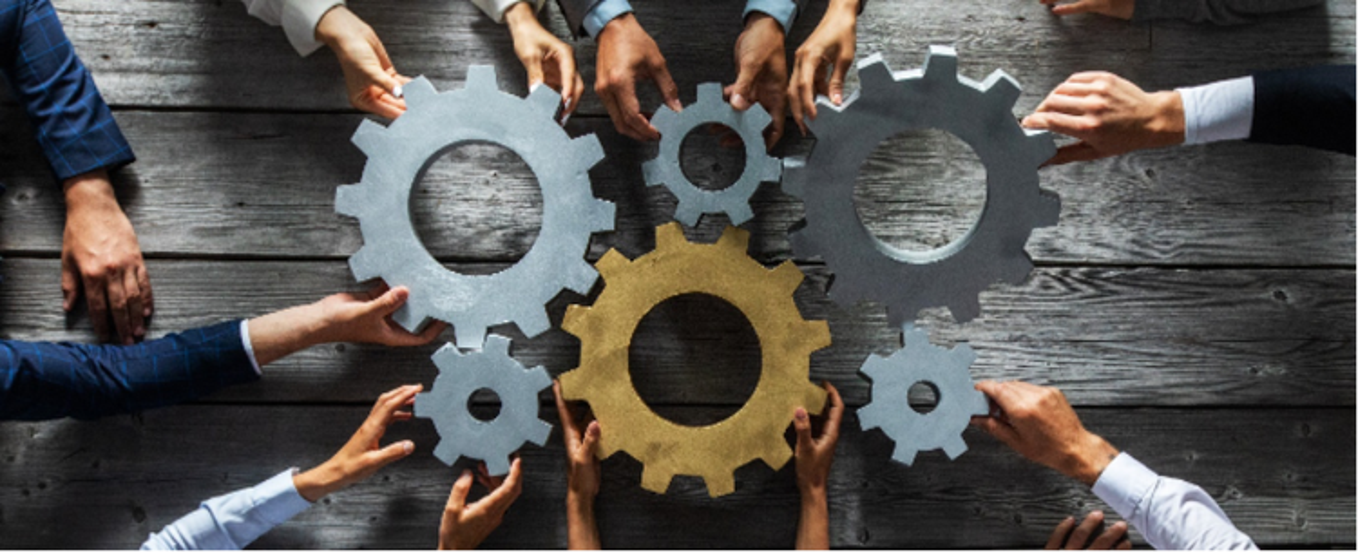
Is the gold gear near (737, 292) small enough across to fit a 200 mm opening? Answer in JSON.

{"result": false}

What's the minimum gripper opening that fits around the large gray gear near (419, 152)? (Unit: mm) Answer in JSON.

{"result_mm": 297}

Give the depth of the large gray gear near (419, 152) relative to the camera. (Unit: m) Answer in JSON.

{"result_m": 1.078}

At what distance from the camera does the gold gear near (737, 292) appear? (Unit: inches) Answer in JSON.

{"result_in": 43.1}

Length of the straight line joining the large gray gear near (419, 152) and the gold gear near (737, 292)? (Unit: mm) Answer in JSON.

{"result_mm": 369}

